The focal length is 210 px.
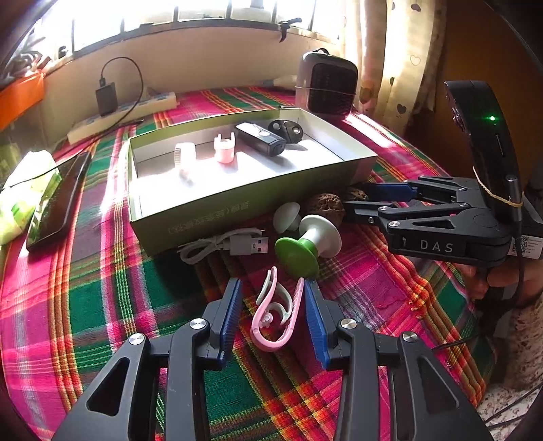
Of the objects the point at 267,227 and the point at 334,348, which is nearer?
the point at 334,348

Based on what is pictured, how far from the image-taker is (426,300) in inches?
5.16

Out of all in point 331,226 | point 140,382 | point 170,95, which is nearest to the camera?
point 140,382

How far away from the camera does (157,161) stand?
0.21 m

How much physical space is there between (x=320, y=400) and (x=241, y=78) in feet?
2.21

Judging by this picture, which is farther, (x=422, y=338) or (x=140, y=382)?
(x=422, y=338)

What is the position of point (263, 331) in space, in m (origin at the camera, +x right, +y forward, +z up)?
(-0.005, 0.113, -0.059)

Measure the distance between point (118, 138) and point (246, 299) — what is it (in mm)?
335

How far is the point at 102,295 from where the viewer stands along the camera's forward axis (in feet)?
0.35

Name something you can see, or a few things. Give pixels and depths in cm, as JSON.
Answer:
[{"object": "worktop", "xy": [102, 305], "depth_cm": 10.3}]

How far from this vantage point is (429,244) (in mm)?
92

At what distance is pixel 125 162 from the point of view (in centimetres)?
20.8

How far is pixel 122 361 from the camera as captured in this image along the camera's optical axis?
0.05m

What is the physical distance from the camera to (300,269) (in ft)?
0.41

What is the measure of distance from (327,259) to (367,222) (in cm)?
4.2

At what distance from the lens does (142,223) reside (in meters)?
0.11

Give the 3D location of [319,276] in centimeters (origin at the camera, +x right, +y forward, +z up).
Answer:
(3.4, 14.1, -3.2)
